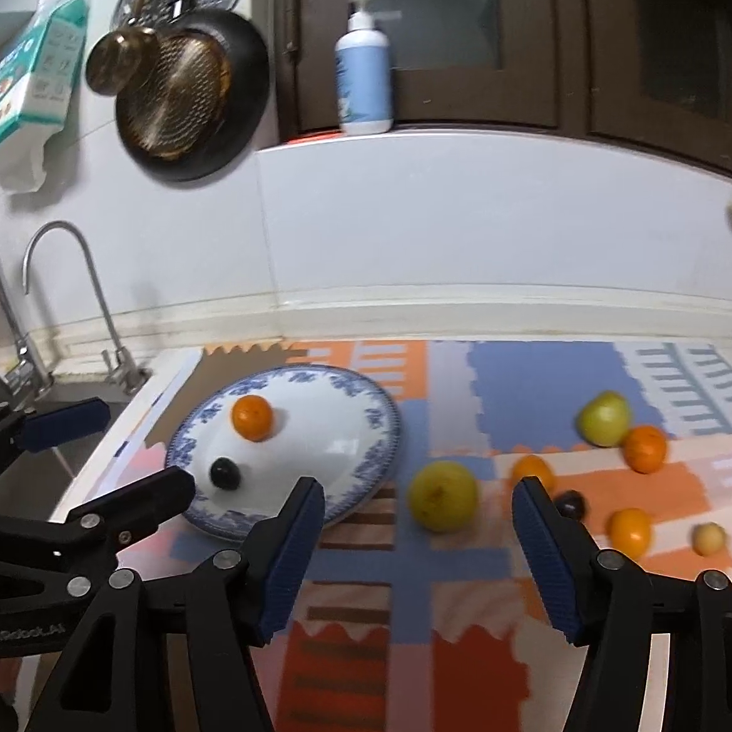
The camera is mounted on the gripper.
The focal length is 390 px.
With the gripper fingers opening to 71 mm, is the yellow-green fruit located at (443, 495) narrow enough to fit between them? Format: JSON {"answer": true}
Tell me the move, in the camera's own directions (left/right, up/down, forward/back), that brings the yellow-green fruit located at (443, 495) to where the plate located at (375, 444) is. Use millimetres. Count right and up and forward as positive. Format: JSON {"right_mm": -50, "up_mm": 18, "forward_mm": 82}
